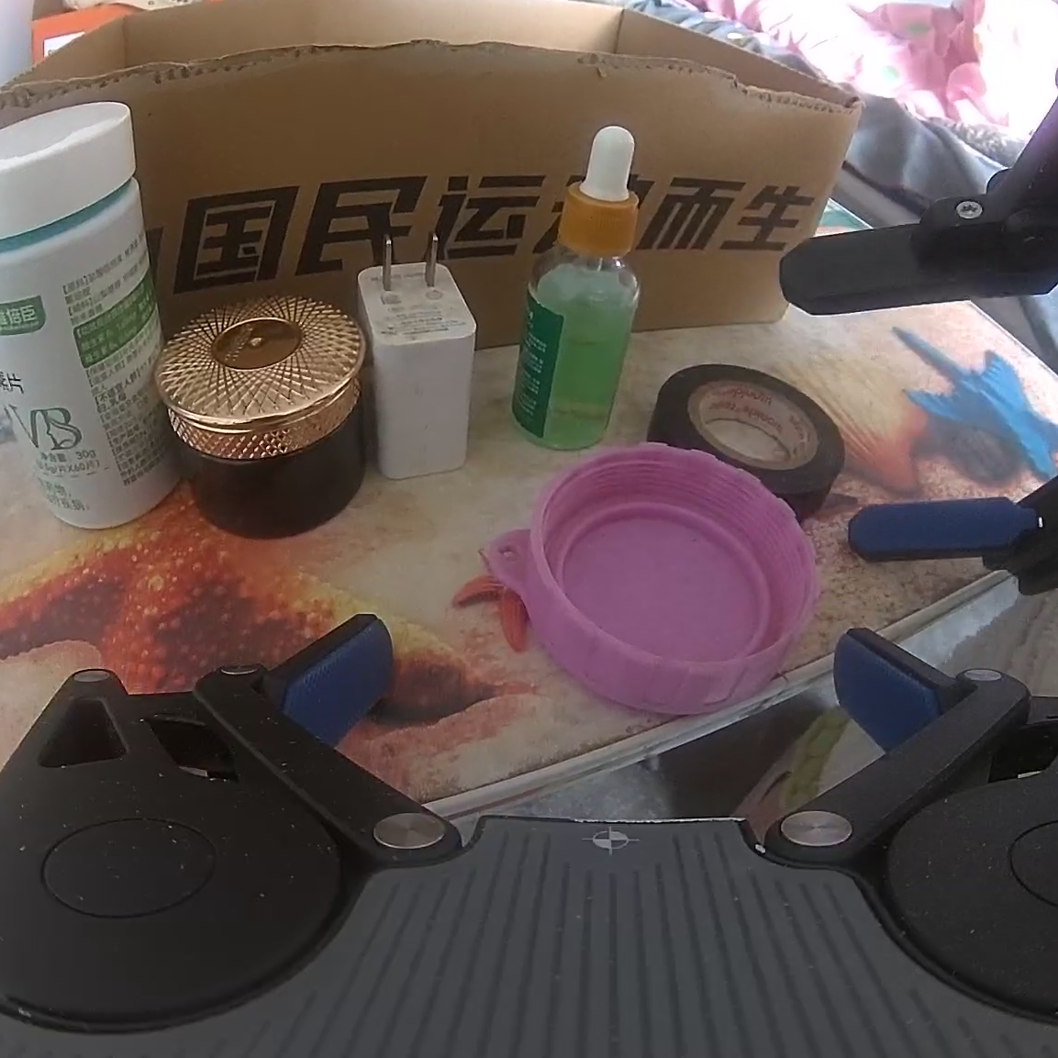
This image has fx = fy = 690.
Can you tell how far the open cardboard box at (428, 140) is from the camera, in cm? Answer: 16.9
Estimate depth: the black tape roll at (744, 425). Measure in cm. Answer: 22.2
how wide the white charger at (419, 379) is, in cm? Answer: 2.6
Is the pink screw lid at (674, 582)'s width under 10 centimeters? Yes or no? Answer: yes
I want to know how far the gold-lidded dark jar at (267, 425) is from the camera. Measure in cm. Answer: 13.5
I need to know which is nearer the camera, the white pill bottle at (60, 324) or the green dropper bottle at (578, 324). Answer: white pill bottle
